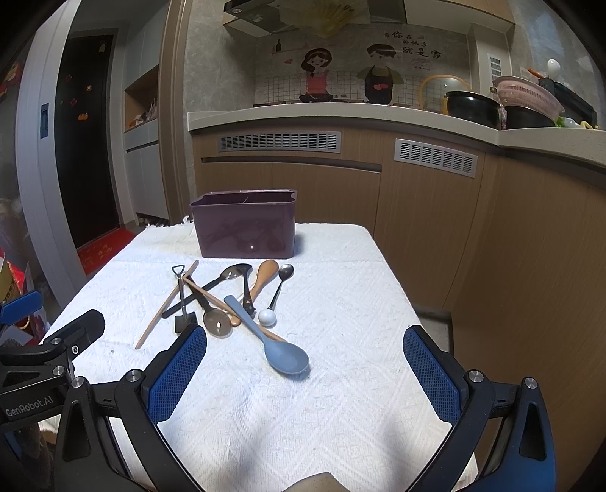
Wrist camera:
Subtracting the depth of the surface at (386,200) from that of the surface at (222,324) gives -0.513 m.
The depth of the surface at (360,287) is 0.349 m.
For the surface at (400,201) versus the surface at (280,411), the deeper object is the surface at (400,201).
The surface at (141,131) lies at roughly 1.390 m from the camera.
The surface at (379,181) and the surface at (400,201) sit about 0.103 m from each other.
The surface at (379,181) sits 0.763 m from the camera.
